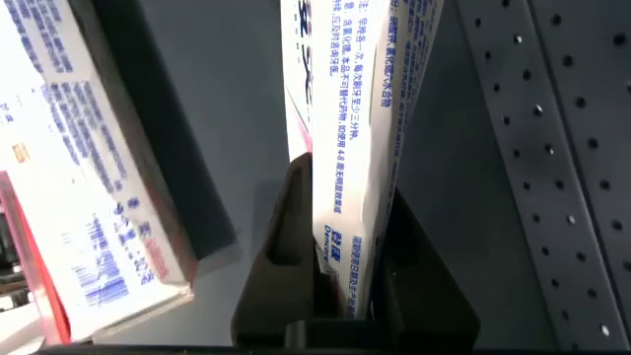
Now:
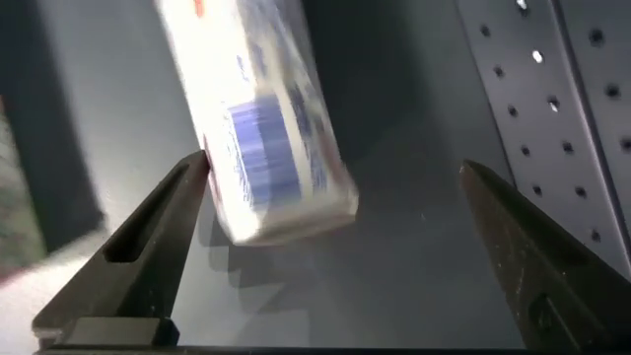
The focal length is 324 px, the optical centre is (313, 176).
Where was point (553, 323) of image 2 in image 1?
on the gripper
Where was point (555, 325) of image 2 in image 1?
on the gripper
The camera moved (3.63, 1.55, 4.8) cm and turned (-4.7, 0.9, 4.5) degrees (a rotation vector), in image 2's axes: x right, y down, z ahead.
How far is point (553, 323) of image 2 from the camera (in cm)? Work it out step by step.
Match in image 1: it moves with the camera, so can't triangulate
Depth by eye ≈ 7.4 cm
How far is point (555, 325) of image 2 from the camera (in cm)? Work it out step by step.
Match in image 1: it moves with the camera, so can't triangulate
Depth by eye ≈ 7.3 cm
